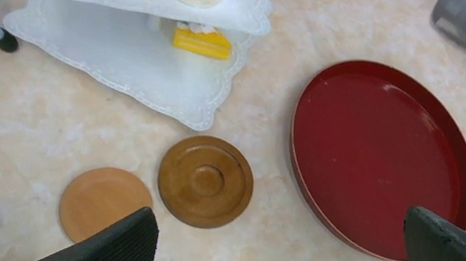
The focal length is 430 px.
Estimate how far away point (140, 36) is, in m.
0.531
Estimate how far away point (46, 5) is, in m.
0.485
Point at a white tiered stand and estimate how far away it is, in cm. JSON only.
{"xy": [88, 18], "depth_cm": 50.8}
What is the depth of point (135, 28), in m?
0.532
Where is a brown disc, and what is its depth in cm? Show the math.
Location: (204, 181)
Edges: (158, 182), (252, 182)
Size in pixels = 252 − 158 = 94 px
True size ≈ 10.7 cm
Distance from the camera = focal length × true size / size in pixels = 430 × 10.7 / 94 = 48.9 cm
